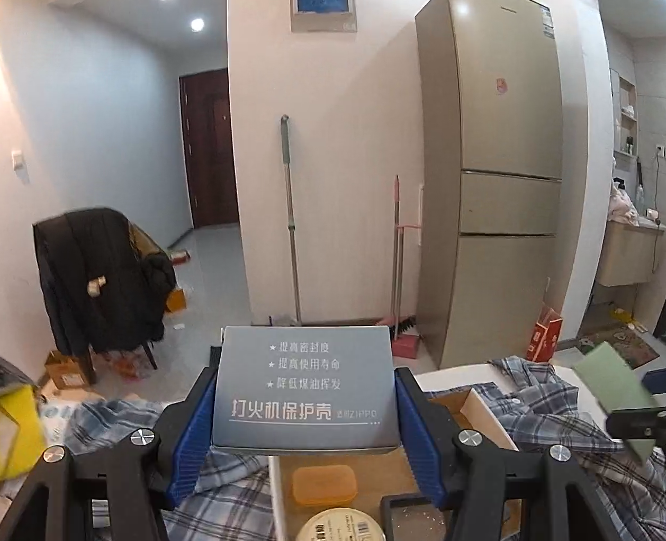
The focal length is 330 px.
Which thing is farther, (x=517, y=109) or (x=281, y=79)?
(x=281, y=79)

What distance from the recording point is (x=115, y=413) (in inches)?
13.19

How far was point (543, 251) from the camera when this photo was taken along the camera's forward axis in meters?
1.252

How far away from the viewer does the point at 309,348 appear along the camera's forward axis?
0.375ft

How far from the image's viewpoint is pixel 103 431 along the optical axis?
28.9 centimetres

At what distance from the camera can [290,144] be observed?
1495 mm

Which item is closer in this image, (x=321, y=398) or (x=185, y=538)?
(x=321, y=398)

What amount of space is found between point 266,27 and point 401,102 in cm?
77.4

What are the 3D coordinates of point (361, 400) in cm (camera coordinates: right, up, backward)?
(1.0, -4.4, -10.4)

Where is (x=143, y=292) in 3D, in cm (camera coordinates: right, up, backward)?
(-80.7, -8.6, -121.9)

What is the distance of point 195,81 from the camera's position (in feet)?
11.384

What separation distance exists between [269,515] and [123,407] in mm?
256

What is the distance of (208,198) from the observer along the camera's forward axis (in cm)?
406.1

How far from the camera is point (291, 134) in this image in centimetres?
147.8

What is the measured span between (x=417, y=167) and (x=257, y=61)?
3.152 ft

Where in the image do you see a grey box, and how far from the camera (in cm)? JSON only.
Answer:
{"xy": [305, 396], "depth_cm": 10.3}

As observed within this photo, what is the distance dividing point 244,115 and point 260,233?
61.7 cm
